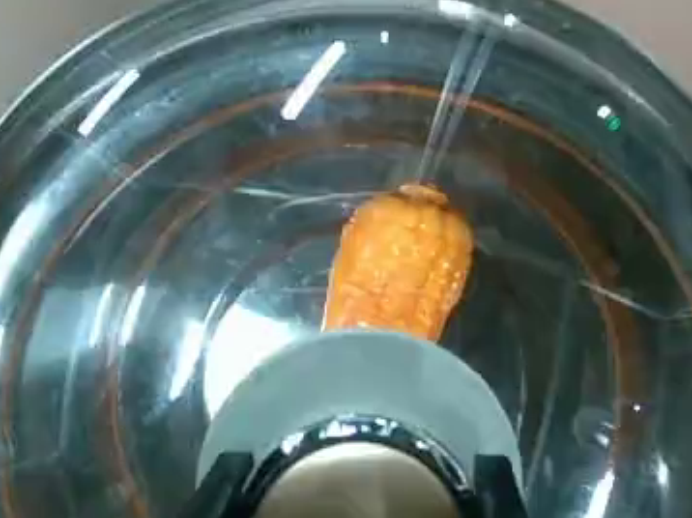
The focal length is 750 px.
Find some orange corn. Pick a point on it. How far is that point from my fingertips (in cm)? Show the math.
Where the fingertips would meet: at (367, 493), depth ≈ 15.6 cm
Orange corn: at (399, 263), depth ≈ 22.7 cm
Ahead = object depth - fingertip depth = 22.7 - 15.6 = 7.1 cm
Right of the fingertips ≈ 0.6 cm
Down from the fingertips ≈ -4.7 cm
Straight-line distance = √(ahead² + right² + down²) = √(7.1² + 0.6² + (-4.7)²) = 8.5 cm
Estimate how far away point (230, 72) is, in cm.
19.6
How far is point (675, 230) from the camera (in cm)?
19.7
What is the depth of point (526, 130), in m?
0.20
